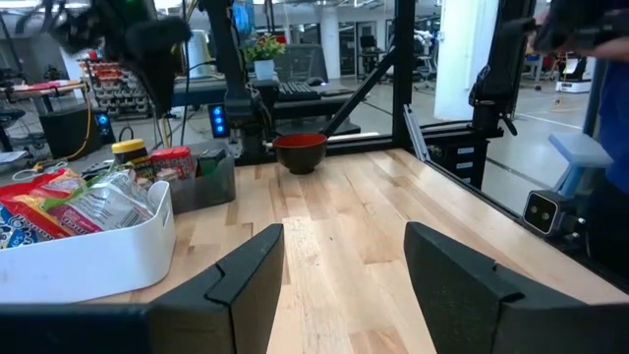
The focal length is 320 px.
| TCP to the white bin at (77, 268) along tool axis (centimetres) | 17.9 |
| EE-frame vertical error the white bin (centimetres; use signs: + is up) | -14.4 |
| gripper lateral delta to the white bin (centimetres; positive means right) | -26.1 |
